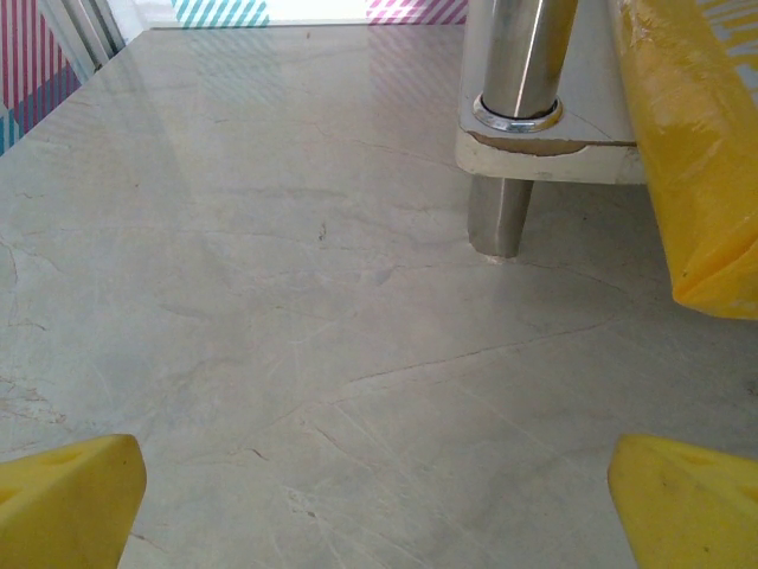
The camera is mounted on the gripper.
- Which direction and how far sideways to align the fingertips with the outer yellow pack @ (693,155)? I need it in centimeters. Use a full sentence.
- To line the gripper up with the outer yellow pack @ (693,155), it needs to move 7.6 cm right.
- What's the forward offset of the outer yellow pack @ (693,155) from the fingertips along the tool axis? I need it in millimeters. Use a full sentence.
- Only counting the approach direction, the outer yellow pack @ (693,155) is forward of the fingertip plane by 44 mm.
